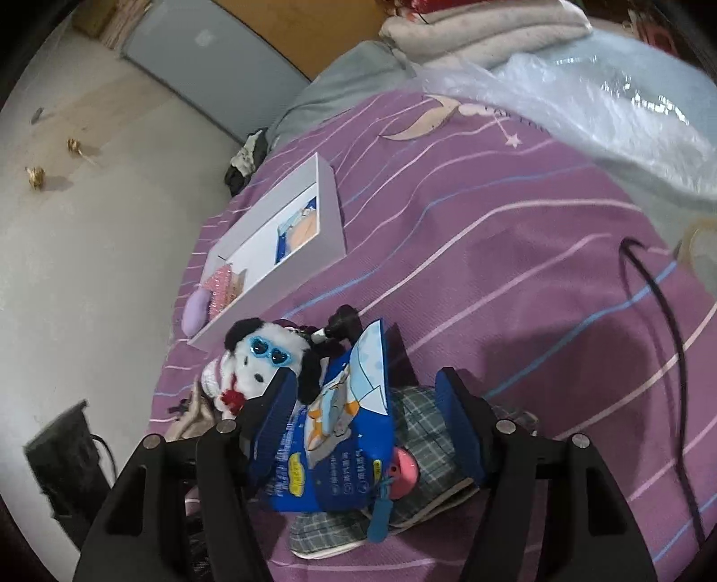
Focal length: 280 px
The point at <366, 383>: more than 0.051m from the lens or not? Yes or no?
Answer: Yes.
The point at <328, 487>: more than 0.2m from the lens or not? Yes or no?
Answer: No.
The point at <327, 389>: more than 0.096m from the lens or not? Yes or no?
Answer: Yes.
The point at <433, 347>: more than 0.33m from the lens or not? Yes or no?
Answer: No.
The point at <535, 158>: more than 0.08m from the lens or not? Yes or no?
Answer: Yes.
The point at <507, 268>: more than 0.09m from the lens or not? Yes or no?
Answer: Yes.
